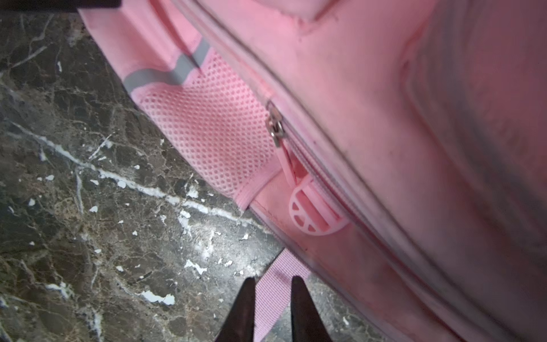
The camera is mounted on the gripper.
Operator: depth check: moving the flat pink webbing strap @ (284, 275) to the metal zip slider @ (275, 127), does it go closer to the camera or farther from it?
Robot: closer
Operator: Along the horizontal axis, is the flat pink webbing strap @ (284, 275) right of the end effector? Reply YES or NO.
Robot: YES.
Operator: Looking at the frame, which way is the metal zip slider @ (275, 127) from the flat pink webbing strap @ (284, 275), up or down?
Robot: up
